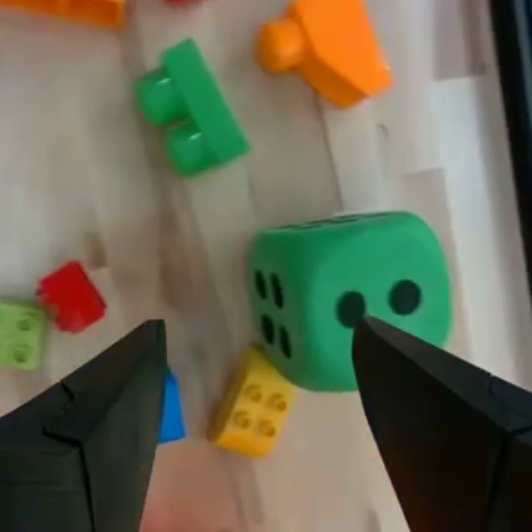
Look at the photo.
As the gripper's camera sees it, which way, up or down, to aim at the yellow block seen at (256, 399)? Answer in JSON.
Answer: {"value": "down"}
how far ahead along the gripper direction is the yellow block seen at (256, 399)
I need it in millimetres. Answer in JSON.
Answer: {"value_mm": 130}
